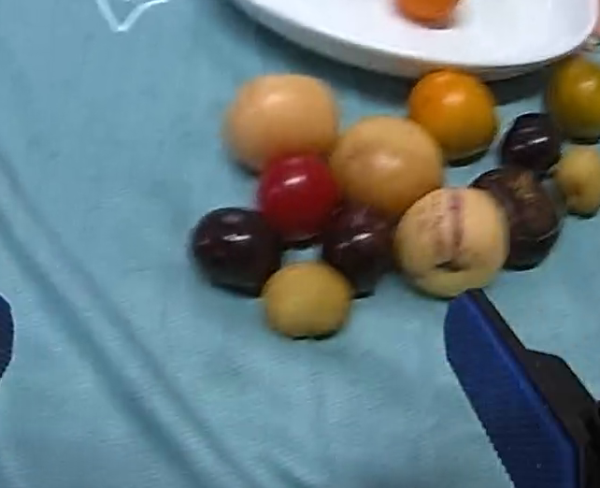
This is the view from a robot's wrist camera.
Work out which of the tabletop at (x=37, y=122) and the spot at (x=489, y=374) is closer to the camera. The spot at (x=489, y=374)
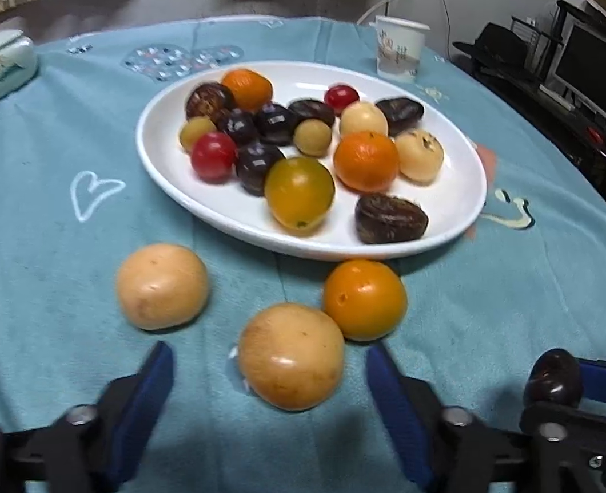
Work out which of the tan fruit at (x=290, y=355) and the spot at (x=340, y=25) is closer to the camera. The tan fruit at (x=290, y=355)
